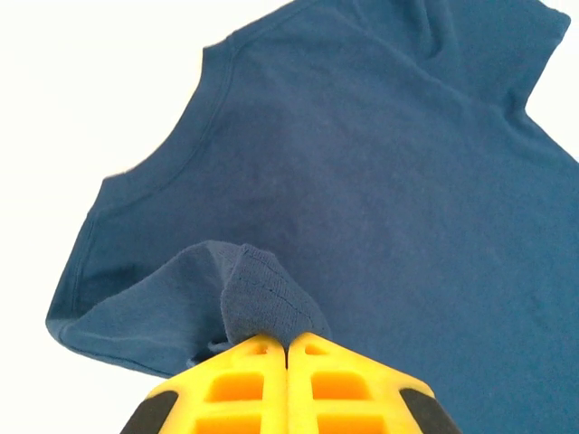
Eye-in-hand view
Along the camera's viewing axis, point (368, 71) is 32 cm out.
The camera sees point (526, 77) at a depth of 33 cm.
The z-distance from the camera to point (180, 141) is 28 cm.
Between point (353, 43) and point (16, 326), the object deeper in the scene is point (353, 43).
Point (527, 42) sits 34 cm from the camera.
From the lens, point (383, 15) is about 32 cm away.
